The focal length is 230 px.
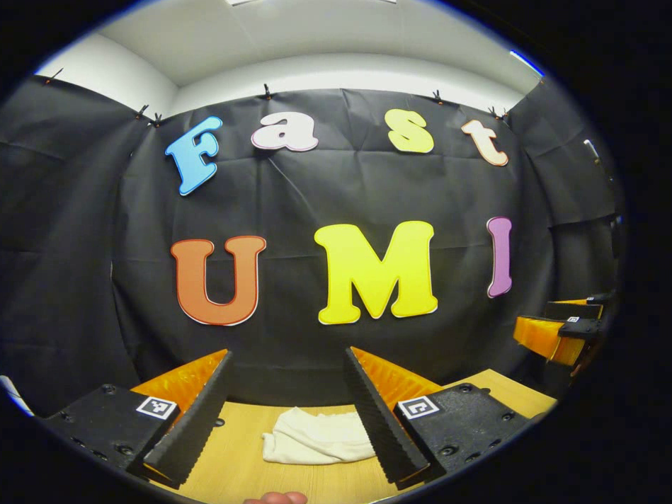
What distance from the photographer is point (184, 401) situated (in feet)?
0.19

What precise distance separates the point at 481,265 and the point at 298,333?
1.971 feet

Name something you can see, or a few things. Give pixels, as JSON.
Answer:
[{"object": "wooden table", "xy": [240, 465]}, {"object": "white garment", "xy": [318, 445]}]

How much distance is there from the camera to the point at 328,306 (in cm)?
58.2

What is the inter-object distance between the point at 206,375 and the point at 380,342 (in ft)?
1.84

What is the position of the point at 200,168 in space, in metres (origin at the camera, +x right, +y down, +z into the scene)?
(-0.449, -0.336, 0.623)

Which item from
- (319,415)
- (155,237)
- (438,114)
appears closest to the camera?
(319,415)

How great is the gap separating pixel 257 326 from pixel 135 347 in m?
0.47

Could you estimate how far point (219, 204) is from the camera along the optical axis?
616 millimetres

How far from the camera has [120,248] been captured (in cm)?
49.4

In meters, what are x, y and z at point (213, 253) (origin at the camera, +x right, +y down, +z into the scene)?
(-0.358, 0.004, 0.595)

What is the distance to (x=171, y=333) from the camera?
1.699ft

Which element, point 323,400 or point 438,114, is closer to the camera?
point 323,400

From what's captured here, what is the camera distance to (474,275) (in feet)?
2.02

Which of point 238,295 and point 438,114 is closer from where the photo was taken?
point 238,295

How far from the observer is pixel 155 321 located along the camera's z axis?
504 mm

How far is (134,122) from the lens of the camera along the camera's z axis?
0.51 m

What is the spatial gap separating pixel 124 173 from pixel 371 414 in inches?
39.89
